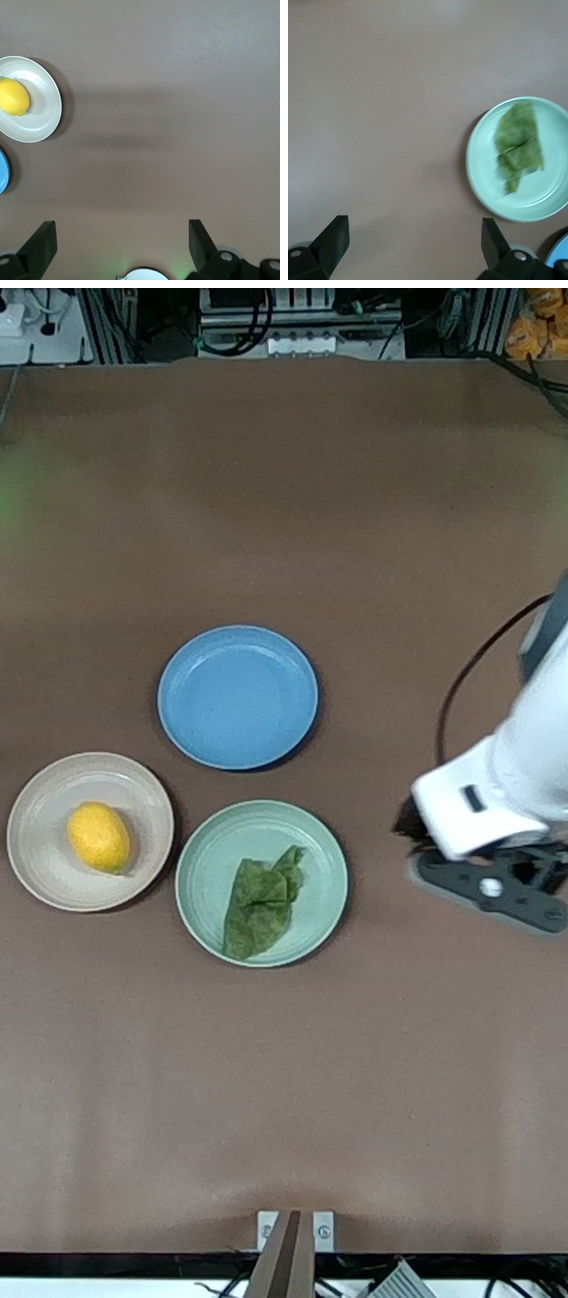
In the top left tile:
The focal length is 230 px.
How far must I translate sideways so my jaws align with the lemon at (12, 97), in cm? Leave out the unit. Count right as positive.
-25.6

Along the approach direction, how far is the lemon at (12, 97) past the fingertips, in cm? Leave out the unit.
33.7

